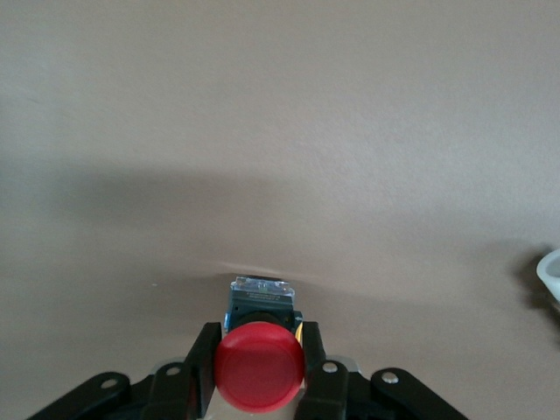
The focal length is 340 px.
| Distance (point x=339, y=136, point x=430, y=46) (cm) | 7.8 |
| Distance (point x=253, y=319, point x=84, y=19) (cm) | 19.3 |
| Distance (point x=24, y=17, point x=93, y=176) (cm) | 9.5 |
